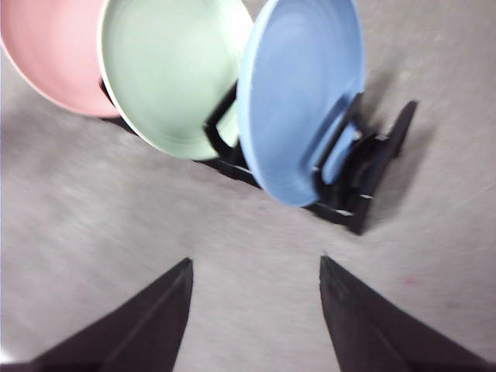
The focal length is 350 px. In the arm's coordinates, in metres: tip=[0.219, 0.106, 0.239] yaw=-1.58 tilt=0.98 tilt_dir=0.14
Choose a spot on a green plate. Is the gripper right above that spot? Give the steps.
Green plate: at (169, 53)
Spot straight below the gripper: (303, 360)
Error right in the picture ≈ -0.113 m
Error up in the picture ≈ 0.276 m
Picture right, in the arm's axes = (cos(yaw), sin(yaw)) = (cos(-1.58), sin(-1.58)) = (-0.009, -1.000)
Picture up, in the arm's axes = (-sin(yaw), cos(yaw)) = (1.000, -0.009)
Move = error right × picture right + error up × picture up = -0.113 × (-0.009, -1.000) + 0.276 × (1.000, -0.009) = (0.277, 0.111) m
Goal = tip + move = (0.219, 0.106) + (0.277, 0.111) = (0.496, 0.217) m
Length of the move = √(0.277² + 0.111²) = 0.298 m
Lined up (within 0.02 m)? 0.298 ≥ 0.02, so no
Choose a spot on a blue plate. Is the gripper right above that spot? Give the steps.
Blue plate: at (302, 75)
Spot straight below the gripper: (303, 360)
Error right in the picture ≈ 0.023 m
Error up in the picture ≈ 0.224 m
Picture right, in the arm's axes = (cos(yaw), sin(yaw)) = (cos(-1.58), sin(-1.58)) = (-0.009, -1.000)
Picture up, in the arm's axes = (-sin(yaw), cos(yaw)) = (1.000, -0.009)
Move = error right × picture right + error up × picture up = 0.023 × (-0.009, -1.000) + 0.224 × (1.000, -0.009) = (0.224, -0.025) m
Goal = tip + move = (0.219, 0.106) + (0.224, -0.025) = (0.443, 0.081) m
Length of the move = √(0.224² + (-0.025)²) = 0.225 m
Lined up (within 0.02 m)? 0.225 ≥ 0.02, so no
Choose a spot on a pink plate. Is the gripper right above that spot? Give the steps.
Pink plate: at (49, 35)
Spot straight below the gripper: (303, 360)
Error right in the picture ≈ -0.268 m
Error up in the picture ≈ 0.335 m
Picture right, in the arm's axes = (cos(yaw), sin(yaw)) = (cos(-1.58), sin(-1.58)) = (-0.009, -1.000)
Picture up, in the arm's axes = (-sin(yaw), cos(yaw)) = (1.000, -0.009)
Move = error right × picture right + error up × picture up = -0.268 × (-0.009, -1.000) + 0.335 × (1.000, -0.009) = (0.337, 0.265) m
Goal = tip + move = (0.219, 0.106) + (0.337, 0.265) = (0.556, 0.371) m
Length of the move = √(0.337² + 0.265²) = 0.429 m
Lined up (within 0.02 m)? 0.429 ≥ 0.02, so no
